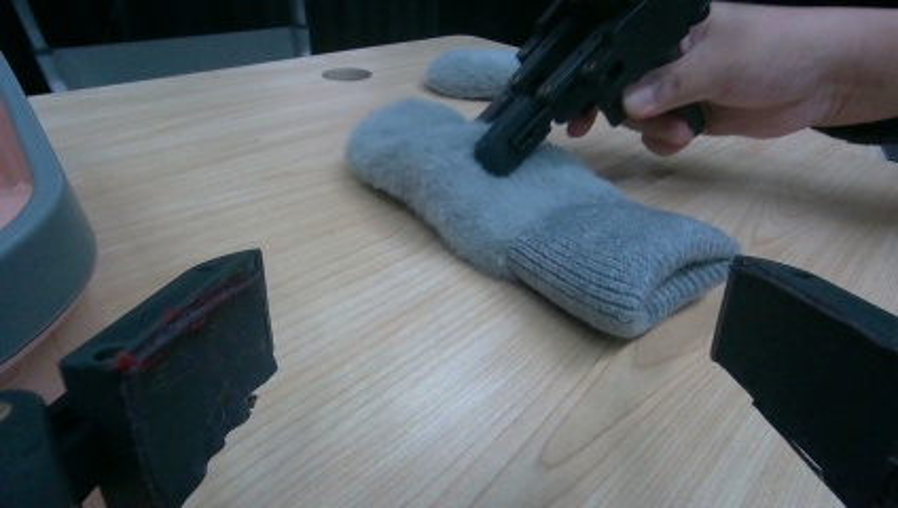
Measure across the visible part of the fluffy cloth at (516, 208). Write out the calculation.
Physical size ≈ 20.7 cm
Edges: (355, 128), (696, 298)
Size in pixels = √((696 - 355)² + (298 - 128)²) = 381 px
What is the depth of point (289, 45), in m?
1.441
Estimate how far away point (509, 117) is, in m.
0.225
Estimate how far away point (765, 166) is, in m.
0.333
